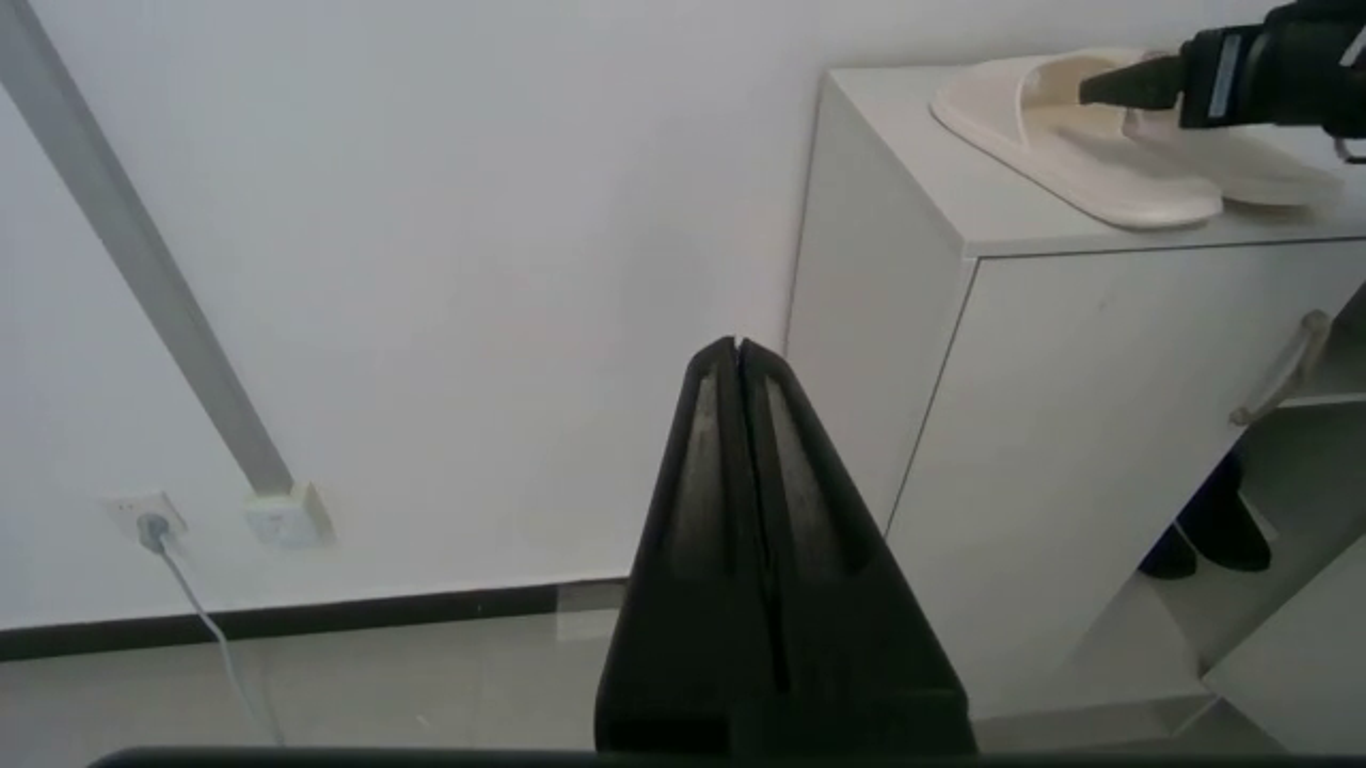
I'd like to know the width of the plugged wall socket at (287, 519). [millimetres] No need to be exact.

83 mm

At what distance from the camera does the plugged wall socket at (287, 519) appear? [millimetres] No need to be exact.

810 mm

